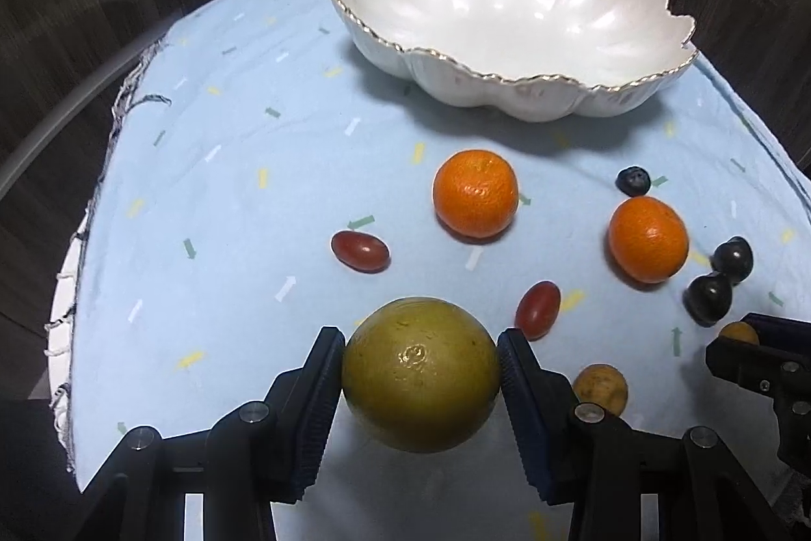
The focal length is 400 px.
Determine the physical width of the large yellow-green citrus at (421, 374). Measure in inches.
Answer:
1.7 inches
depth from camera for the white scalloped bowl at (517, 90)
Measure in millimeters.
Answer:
190 millimeters
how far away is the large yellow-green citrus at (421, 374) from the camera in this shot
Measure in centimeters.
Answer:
9.3 centimeters
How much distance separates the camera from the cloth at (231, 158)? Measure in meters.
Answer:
0.239 meters
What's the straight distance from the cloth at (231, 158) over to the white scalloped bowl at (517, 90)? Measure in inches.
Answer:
7.2 inches
